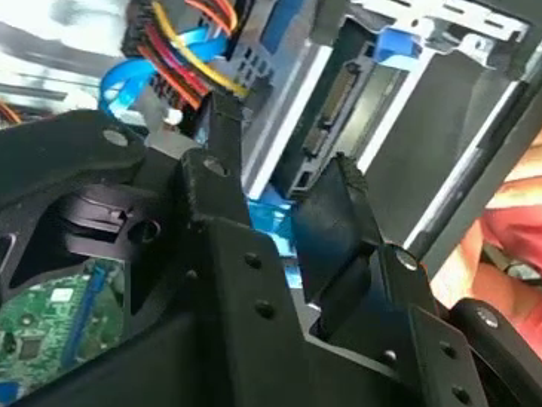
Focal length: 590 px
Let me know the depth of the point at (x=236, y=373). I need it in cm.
Looks like 6.8cm.
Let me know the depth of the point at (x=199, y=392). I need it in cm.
Looks like 7.3cm.
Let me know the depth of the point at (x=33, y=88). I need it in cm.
Looks like 31.4cm.
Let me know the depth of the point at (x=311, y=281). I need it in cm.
Looks like 13.8cm.
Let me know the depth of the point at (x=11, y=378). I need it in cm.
Looks like 42.7cm.
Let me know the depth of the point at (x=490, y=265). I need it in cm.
Looks like 82.9cm.
